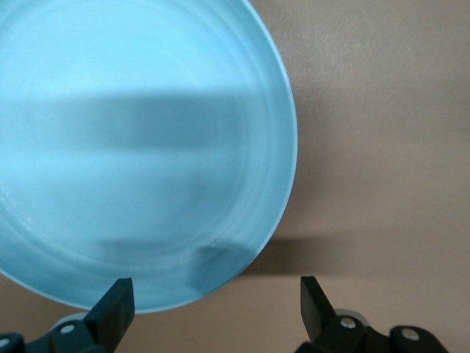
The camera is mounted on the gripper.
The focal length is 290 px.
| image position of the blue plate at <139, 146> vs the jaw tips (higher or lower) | higher |
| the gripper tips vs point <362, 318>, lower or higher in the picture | higher |
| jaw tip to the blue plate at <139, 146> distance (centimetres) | 9 |
